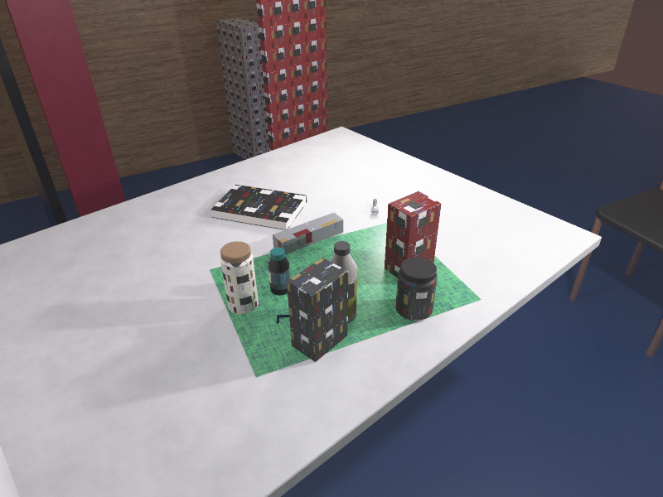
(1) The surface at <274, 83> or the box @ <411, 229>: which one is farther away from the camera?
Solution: surface at <274, 83>
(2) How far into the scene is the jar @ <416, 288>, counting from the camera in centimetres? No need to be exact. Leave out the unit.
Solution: 98
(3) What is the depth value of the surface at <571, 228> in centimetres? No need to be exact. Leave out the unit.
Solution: 131
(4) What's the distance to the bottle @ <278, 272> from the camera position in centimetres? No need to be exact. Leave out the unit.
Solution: 107
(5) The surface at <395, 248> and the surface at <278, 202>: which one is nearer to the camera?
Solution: surface at <395, 248>
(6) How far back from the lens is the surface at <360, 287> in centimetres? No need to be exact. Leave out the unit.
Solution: 112
